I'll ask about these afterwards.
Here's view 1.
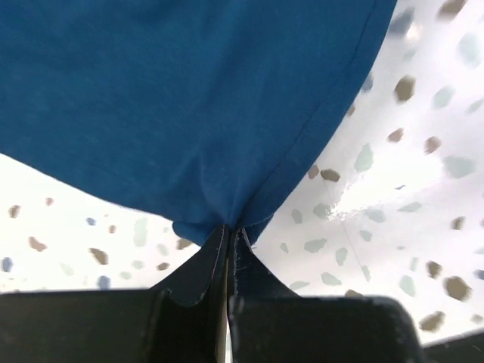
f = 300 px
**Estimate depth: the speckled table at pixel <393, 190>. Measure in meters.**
0.205

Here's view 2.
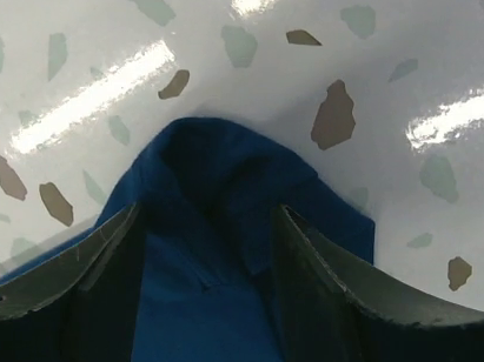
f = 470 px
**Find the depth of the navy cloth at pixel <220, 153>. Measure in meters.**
0.158

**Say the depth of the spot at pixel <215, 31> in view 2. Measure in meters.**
0.146

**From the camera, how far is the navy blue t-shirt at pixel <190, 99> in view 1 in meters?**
0.217

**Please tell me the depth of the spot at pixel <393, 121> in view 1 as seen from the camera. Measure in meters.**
0.200

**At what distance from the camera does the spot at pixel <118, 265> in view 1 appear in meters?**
0.251

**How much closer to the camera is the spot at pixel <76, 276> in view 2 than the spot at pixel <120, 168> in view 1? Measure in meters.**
0.148

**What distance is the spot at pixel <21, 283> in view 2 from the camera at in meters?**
0.082

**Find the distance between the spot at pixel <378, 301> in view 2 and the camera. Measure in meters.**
0.077

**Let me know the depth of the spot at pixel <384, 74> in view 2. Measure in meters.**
0.140

